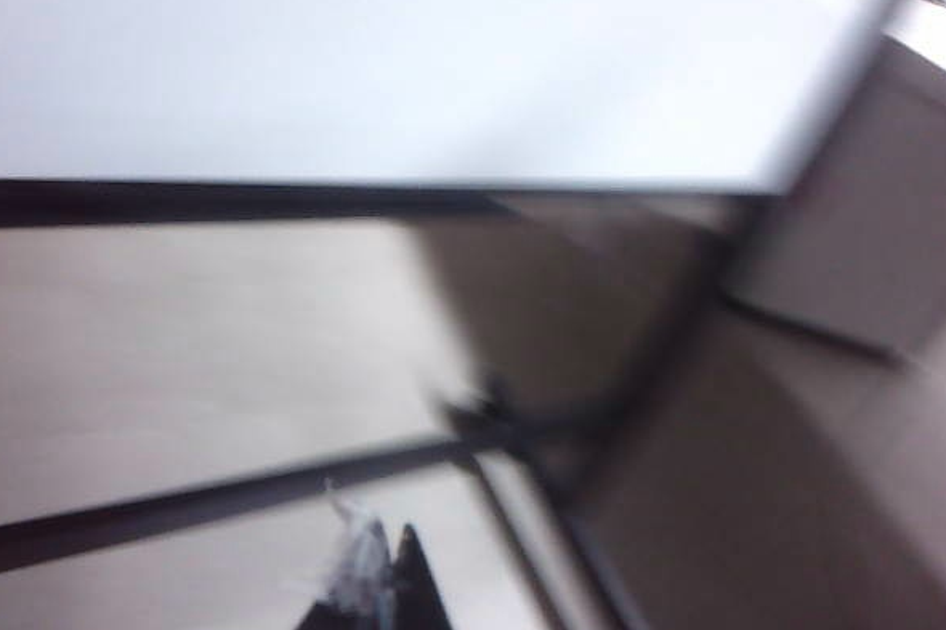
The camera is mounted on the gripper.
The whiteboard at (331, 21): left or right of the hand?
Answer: Left, no doubt.
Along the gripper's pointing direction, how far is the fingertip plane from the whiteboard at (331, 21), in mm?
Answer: 363 mm in the pointing direction.
